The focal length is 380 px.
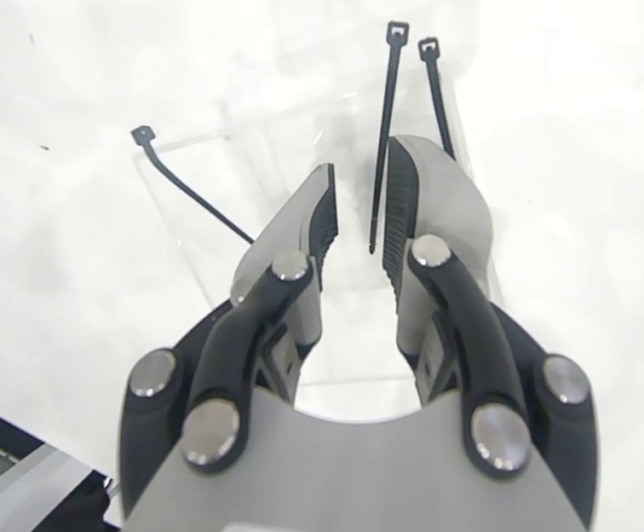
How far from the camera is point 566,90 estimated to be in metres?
0.104

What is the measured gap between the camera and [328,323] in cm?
19.0

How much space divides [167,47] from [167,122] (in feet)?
0.098

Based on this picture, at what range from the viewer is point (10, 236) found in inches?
8.40

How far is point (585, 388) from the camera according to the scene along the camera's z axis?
2.77 inches

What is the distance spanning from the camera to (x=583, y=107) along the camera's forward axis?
106 millimetres

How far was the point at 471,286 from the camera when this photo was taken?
82 millimetres

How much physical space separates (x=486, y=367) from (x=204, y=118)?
0.425 ft

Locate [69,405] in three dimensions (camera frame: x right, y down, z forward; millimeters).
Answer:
(-156, 79, 288)

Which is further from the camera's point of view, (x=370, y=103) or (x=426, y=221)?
(x=370, y=103)

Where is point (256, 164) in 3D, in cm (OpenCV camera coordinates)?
(-2.6, -4.1, 15.1)

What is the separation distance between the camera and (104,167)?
6.77 inches

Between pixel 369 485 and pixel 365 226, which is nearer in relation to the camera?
pixel 369 485

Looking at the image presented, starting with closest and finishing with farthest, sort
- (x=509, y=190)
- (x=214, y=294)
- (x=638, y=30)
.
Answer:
1. (x=638, y=30)
2. (x=509, y=190)
3. (x=214, y=294)

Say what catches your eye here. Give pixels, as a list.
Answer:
- clear plastic tray (188, 141)

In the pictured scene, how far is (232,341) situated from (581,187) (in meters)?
0.121

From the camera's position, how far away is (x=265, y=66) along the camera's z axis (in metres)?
0.126

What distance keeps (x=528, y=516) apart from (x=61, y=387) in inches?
11.41
